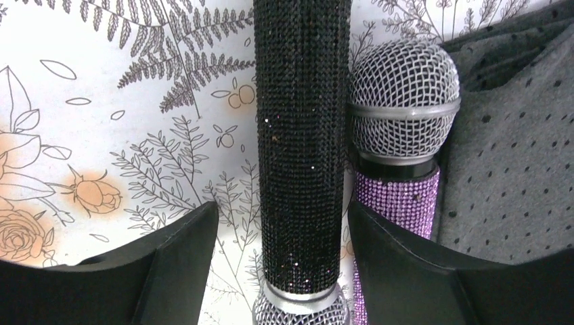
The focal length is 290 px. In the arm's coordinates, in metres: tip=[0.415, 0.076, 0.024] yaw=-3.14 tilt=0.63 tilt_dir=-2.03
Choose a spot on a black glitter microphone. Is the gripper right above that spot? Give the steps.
Black glitter microphone: at (302, 26)
Going straight down, the gripper lands at: (284, 202)
Gap right in the picture ≈ -0.003 m
Gap up in the picture ≈ 0.078 m
Picture right, in the arm's axes = (cos(yaw), sin(yaw)) = (cos(-3.14), sin(-3.14)) = (-1.000, -0.002)
Picture up, in the arm's axes = (-sin(yaw), cos(yaw)) = (0.002, -1.000)
Move = gap right * picture right + gap up * picture up = -0.003 * (-1.000, -0.002) + 0.078 * (0.002, -1.000) = (0.003, -0.078) m
Target = tip + move = (0.415, 0.076) + (0.003, -0.078) = (0.418, -0.002) m
Distance to move = sqrt(0.003^2 + (-0.078)^2) = 0.078 m
Lined up (within 0.02 m)? 0.078 >= 0.02, so no
